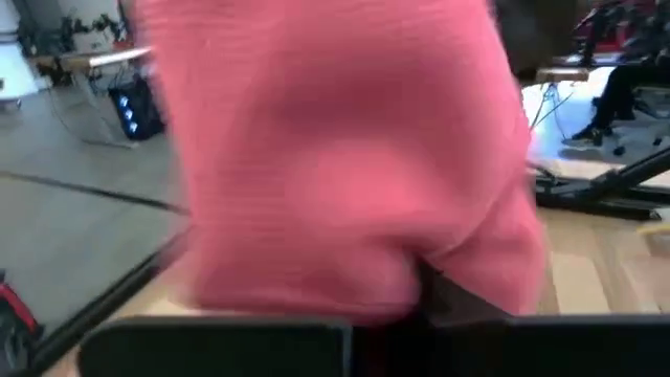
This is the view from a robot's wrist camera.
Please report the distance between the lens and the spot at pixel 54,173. 2.89 m
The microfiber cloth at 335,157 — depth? 0.07 m
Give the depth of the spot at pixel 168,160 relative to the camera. 3.01 m
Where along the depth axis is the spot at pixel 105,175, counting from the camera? 2.82 m
